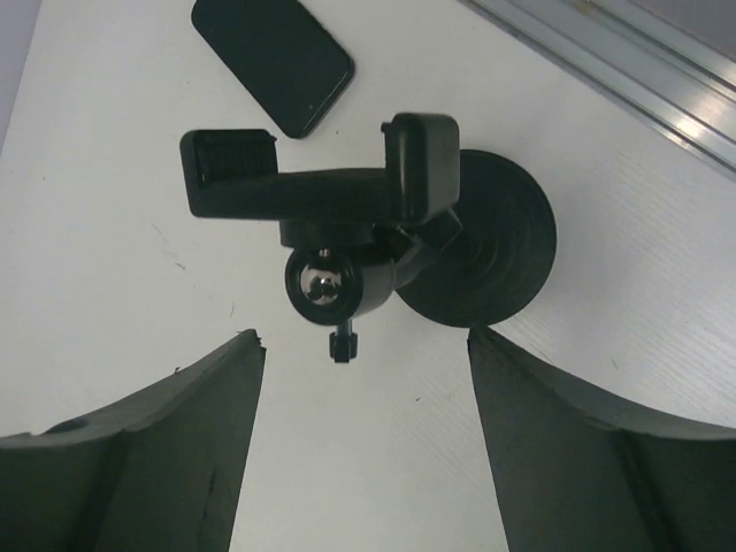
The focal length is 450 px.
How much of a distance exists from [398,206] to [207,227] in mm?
315

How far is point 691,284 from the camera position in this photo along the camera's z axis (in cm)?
23.8

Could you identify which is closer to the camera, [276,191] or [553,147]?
[276,191]

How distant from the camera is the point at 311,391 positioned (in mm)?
359

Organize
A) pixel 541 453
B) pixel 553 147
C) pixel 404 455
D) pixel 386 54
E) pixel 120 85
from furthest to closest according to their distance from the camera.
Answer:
1. pixel 120 85
2. pixel 404 455
3. pixel 386 54
4. pixel 553 147
5. pixel 541 453

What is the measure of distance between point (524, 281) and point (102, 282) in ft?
1.345

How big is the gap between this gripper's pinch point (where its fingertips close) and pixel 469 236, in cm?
14.6

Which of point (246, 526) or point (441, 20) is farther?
point (246, 526)

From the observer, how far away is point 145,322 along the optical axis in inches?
17.11

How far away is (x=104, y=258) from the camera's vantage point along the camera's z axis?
44.9cm

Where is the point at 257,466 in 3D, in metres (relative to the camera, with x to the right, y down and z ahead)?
(-0.100, 0.164, 0.397)

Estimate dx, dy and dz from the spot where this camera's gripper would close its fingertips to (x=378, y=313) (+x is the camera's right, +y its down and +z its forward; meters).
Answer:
(0.008, 0.005, 0.173)

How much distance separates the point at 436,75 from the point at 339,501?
0.326 m

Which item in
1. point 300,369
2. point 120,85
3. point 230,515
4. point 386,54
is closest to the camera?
point 230,515

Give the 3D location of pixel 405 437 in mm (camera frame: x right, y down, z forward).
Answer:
(26, 114, 328)

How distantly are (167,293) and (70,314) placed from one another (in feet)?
0.520

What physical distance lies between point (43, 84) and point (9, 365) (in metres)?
0.345

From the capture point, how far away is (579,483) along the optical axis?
0.234 feet

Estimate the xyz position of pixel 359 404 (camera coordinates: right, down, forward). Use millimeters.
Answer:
(-8, 93, 341)

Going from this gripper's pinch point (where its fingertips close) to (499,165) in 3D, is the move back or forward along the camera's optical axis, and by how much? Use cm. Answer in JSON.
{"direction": "forward", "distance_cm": 11.0}

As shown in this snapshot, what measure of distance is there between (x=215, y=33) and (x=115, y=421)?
1.156ft

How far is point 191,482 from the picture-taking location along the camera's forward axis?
0.090 metres

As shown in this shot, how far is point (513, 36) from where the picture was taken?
26.1cm

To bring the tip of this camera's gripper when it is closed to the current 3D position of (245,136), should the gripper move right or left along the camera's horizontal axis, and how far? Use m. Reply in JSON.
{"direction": "left", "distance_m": 0.037}

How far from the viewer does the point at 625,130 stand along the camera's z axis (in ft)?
0.794

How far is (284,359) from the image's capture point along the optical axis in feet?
1.200
